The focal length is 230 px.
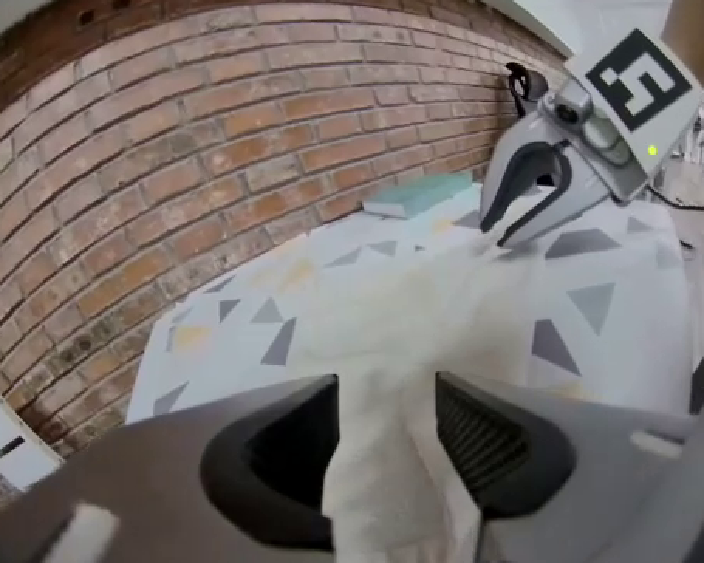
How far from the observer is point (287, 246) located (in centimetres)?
48.8

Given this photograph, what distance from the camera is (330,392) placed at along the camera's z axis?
95 mm

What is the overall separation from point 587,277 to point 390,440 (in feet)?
0.75

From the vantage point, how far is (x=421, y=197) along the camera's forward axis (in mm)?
437

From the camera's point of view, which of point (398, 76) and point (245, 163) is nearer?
point (245, 163)

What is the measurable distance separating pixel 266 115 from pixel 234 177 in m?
0.14

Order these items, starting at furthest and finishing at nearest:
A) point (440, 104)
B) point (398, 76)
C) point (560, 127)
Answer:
point (440, 104), point (398, 76), point (560, 127)

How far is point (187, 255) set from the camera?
1.371ft

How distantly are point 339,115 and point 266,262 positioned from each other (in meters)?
0.36

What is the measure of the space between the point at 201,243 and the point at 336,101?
41.7 cm

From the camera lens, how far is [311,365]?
0.20 metres

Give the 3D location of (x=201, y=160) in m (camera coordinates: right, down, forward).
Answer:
(-0.287, -0.218, 0.373)

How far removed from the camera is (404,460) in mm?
115

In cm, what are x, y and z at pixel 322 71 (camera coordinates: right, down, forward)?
(-8.1, -45.6, 40.1)

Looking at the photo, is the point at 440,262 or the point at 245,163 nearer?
the point at 440,262

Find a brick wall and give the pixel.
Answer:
(124, 132)

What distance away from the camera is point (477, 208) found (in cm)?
37.9

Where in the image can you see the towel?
[389, 489]

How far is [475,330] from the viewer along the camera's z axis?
0.17 metres
